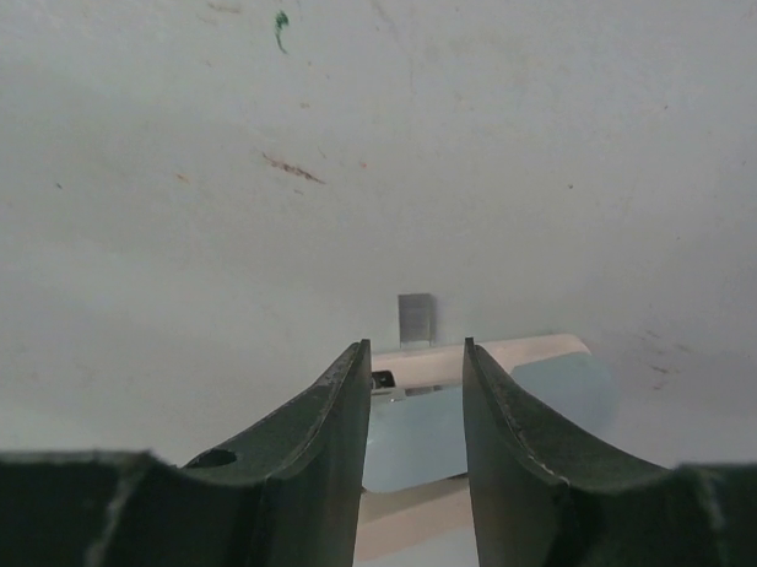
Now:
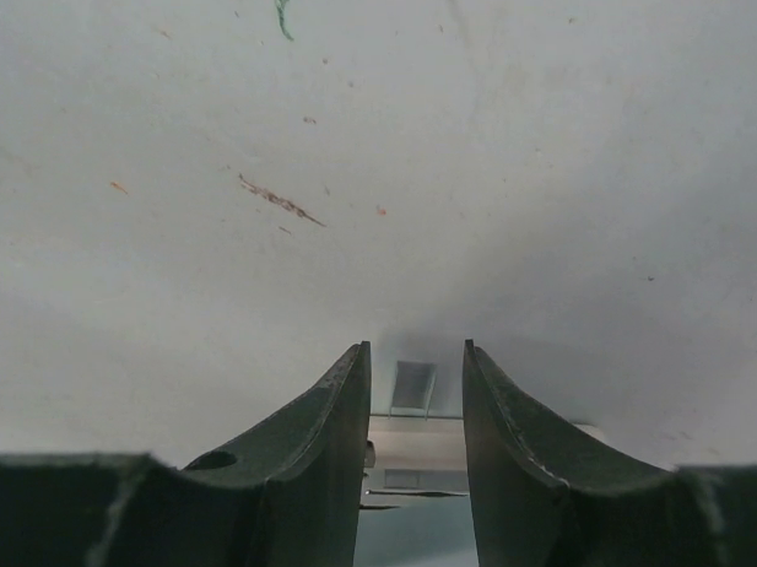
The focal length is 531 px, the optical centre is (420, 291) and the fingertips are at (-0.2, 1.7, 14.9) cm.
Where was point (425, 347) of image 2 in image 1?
[419, 279]
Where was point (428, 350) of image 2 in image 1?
[422, 281]
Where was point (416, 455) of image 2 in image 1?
[425, 377]
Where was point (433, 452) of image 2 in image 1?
[438, 372]
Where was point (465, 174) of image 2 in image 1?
[416, 126]
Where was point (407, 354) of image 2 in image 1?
[408, 287]
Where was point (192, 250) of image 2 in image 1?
[234, 220]
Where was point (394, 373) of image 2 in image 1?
[398, 308]
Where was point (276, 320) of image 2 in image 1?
[300, 272]
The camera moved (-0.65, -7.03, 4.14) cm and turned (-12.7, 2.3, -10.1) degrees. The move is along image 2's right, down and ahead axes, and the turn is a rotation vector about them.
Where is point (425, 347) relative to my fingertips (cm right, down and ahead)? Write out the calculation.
Same point in image 1: (419, 279)
Lens distortion: small
With the camera's turn undone = (419, 279) rotated by (12.7, -2.3, 10.1) degrees = (410, 157)
Shift in y = 157 - 347 = -190 px
Pixels from centre = 157 - 291 = -134 px
Depth = (focal length · move down - pixels from centre · move ahead) / shift = (531 · (-7.03) - (-134) · 4.14) / (-190) = (-3732.93 - (-554.76)) / (-190) = -3178.17 / (-190) = 16.7 cm
Right of the camera = (x - centre x) · depth / focal length = (425 - 420) · 16.7 / 531 = 0.2 cm
Down from the camera = (y - centre y) · depth / focal length = (347 - 291) · 16.7 / 531 = 1.8 cm
From the fingertips = (right, down, depth) - fingertips = (0.2, 1.8, 16.7) - (-0.2, 1.7, 14.9) = (0.4, 0.1, 1.8) cm
Between the fingers? maybe
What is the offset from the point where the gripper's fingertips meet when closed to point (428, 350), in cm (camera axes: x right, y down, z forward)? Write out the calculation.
Same point in image 1: (422, 281)
Lens distortion: small
With the camera's turn undone = (422, 281) rotated by (12.7, -2.3, 10.1) degrees = (413, 160)
Shift in y = 160 - 350 = -190 px
Pixels from centre = 160 - 291 = -131 px
Depth = (focal length · move down - pixels from centre · move ahead) / shift = (531 · (-7.03) - (-131) · 4.14) / (-190) = (-3732.93 - (-542.34)) / (-190) = -3190.59 / (-190) = 16.8 cm
Right of the camera = (x - centre x) · depth / focal length = (428 - 420) · 16.8 / 531 = 0.3 cm
Down from the camera = (y - centre y) · depth / focal length = (350 - 291) · 16.8 / 531 = 1.9 cm
From the fingertips = (right, down, depth) - fingertips = (0.3, 1.9, 16.8) - (-0.2, 1.7, 14.9) = (0.5, 0.2, 1.9) cm
Between the fingers? maybe
